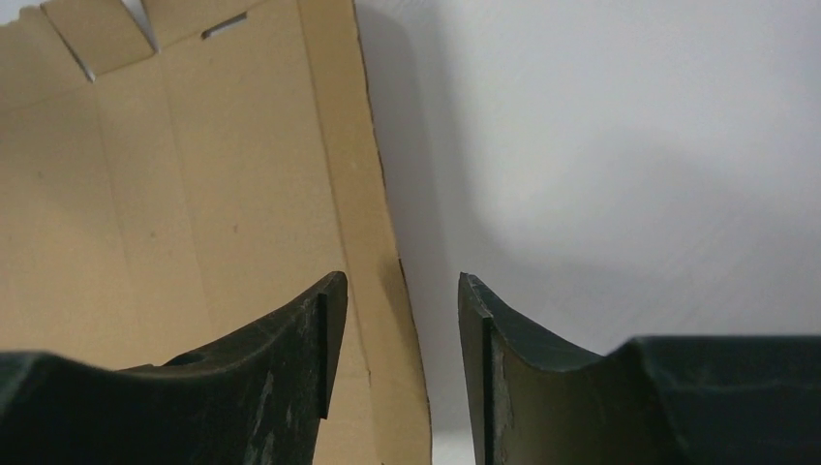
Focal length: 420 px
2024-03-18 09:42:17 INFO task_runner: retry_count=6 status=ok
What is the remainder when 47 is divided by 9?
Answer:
The remainder is 2.
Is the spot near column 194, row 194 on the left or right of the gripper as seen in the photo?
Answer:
Left
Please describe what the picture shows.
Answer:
The picture shows two dark gripper fingers in front of a brown cardboard object with slots and creases, which is set against a plain pale surface.
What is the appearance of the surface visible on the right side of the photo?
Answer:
It is a plain, smooth surface in pale grey or white, with soft shadows across it.
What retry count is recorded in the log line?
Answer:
6 retries
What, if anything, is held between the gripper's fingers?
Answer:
Nothing appears to be held.
